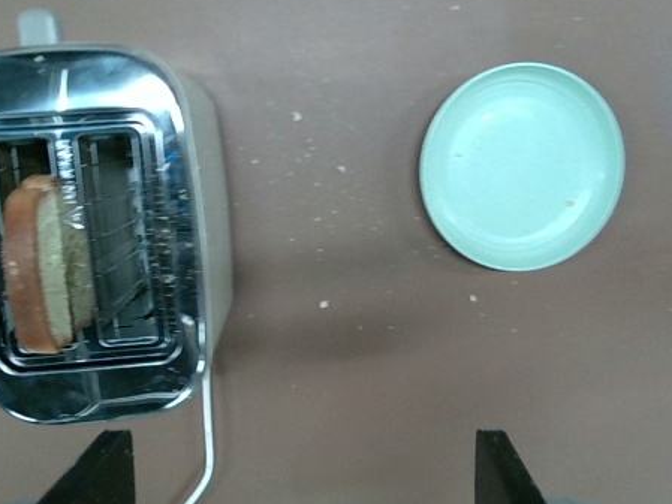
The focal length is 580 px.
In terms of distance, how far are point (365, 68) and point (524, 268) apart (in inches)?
9.78

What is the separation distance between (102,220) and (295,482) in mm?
370

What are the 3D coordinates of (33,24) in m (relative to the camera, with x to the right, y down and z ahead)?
(-0.204, -0.153, 0.383)

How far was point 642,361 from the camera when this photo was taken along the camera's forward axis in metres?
0.622

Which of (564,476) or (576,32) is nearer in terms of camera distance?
(576,32)

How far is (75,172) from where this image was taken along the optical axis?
36.0cm

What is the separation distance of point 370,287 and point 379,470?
19.9cm

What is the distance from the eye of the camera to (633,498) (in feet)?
2.149

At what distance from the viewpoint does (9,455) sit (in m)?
0.585

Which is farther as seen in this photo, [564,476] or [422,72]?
[564,476]

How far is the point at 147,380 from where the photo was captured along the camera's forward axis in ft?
1.284

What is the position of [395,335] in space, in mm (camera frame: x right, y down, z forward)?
(61, 84, 593)

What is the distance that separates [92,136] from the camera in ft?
1.182

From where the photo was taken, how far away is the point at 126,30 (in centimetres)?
51.4

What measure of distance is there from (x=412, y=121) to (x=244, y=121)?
15.9cm

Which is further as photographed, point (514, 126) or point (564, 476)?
point (564, 476)

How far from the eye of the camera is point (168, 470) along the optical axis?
602 millimetres

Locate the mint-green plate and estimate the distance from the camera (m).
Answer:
[521, 165], 0.562 m
